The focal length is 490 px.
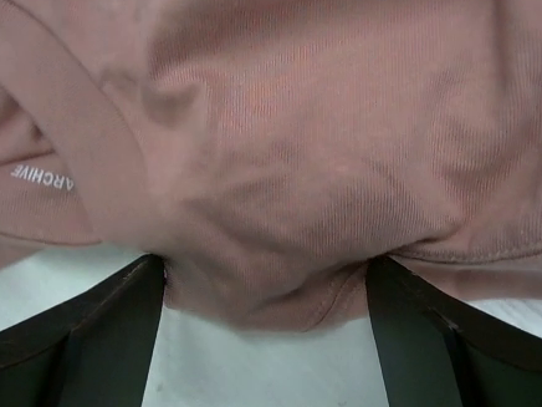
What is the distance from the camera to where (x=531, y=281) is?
142 millimetres

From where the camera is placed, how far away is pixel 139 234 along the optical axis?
0.134m

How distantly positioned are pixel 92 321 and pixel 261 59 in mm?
75

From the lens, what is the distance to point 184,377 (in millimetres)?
162

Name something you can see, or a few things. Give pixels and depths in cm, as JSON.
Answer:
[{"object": "shirt", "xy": [305, 151], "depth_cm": 12.4}]

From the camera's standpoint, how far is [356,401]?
156mm

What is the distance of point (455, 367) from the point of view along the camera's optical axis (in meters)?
0.081

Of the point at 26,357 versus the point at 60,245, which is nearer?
the point at 26,357

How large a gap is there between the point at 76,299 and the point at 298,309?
64 millimetres

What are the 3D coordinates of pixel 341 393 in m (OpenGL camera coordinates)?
(0.022, -0.060, -0.156)

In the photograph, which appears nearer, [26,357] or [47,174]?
[26,357]

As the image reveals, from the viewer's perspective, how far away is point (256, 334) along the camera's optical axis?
15.8cm

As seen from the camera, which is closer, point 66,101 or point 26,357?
point 26,357

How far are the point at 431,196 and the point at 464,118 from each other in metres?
0.022

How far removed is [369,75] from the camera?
127mm

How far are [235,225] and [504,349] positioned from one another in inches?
2.73

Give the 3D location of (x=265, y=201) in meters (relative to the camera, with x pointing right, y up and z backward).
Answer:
(-0.001, 0.001, -0.123)

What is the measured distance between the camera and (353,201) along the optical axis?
12.1 cm
